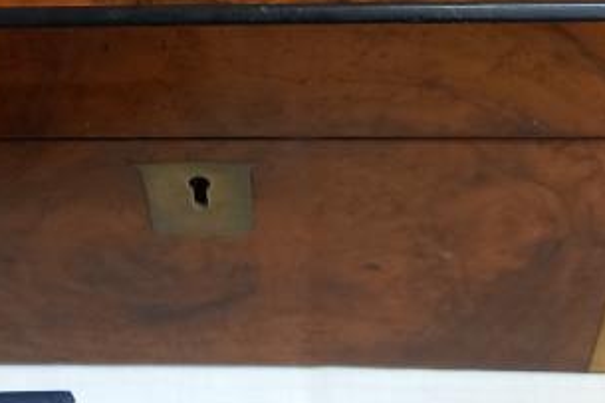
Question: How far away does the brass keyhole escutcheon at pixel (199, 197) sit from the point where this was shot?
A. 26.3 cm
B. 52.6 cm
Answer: B. 52.6 cm

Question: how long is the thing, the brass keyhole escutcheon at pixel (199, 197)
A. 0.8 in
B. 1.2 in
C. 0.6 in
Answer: B. 1.2 in

